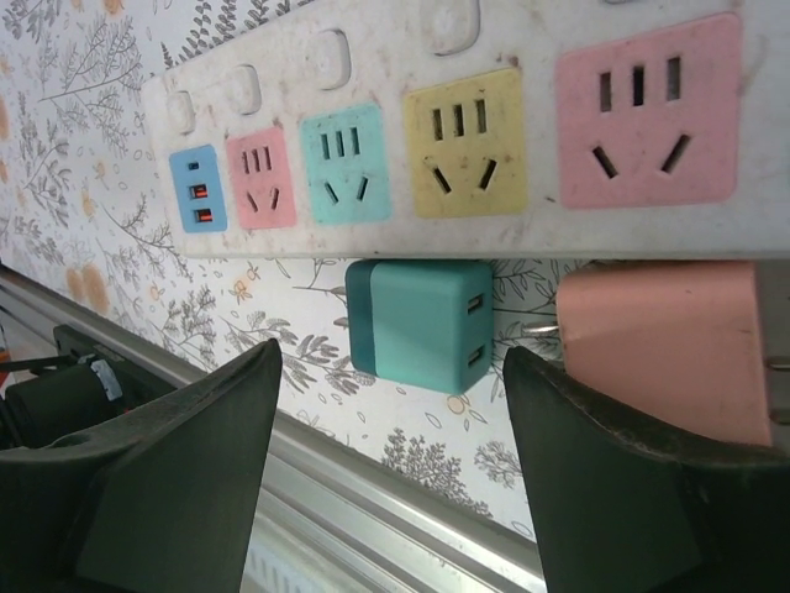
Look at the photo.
Question: how far is the white power strip at (494, 159) off the gripper centerline, left or right in millimetres? Positive means right.
Answer: +26

Question: how far left or right do the fingers have to go to be in line with the teal cube plug at (419, 324)
Use millimetres. Positive means right.
Answer: +8

Question: Quick one: lateral offset from the jaws to the pink plug at (662, 353) in millimetres? Positive means right.
Answer: +61

Question: How much does the wrist need to advance for the fingertips to be even with the white power strip at (494, 159) in millimetres?
Answer: 21

Question: What is the projected distance from the fingertips to the teal cube plug at (419, 324) along the approach direction in millimetres?
Answer: 9

